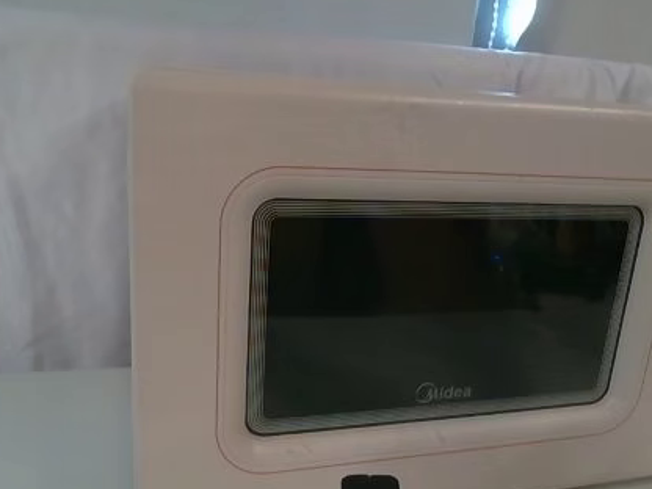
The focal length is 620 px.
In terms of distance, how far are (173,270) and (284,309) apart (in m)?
0.057

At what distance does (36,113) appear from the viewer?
1.797 feet

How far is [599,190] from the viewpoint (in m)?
0.331

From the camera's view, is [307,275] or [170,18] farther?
[170,18]

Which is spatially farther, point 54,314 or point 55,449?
point 54,314

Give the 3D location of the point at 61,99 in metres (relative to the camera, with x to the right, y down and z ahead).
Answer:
(-0.232, -0.127, 0.551)

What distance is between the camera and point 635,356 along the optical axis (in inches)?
14.67

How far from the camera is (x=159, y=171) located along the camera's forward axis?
10.26 inches

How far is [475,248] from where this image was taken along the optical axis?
323 mm

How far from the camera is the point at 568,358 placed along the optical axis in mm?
362

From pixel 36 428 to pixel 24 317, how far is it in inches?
6.86

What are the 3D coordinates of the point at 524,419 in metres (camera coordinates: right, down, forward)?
(0.117, 0.103, 0.361)

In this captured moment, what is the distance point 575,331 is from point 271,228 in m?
0.195

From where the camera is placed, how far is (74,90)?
1.814 feet

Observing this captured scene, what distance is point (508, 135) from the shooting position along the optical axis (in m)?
0.307

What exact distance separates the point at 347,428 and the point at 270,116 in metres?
0.169

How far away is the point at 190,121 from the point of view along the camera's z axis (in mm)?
260

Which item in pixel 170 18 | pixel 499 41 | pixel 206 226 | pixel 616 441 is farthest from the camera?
pixel 499 41

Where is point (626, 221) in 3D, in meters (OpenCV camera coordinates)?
(0.168, -0.013, 0.346)

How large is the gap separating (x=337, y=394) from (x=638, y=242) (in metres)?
0.193

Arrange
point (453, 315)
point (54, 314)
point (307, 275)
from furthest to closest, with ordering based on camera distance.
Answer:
1. point (54, 314)
2. point (453, 315)
3. point (307, 275)

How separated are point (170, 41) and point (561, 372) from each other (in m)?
0.436

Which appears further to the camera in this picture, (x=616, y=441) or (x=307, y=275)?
(x=616, y=441)
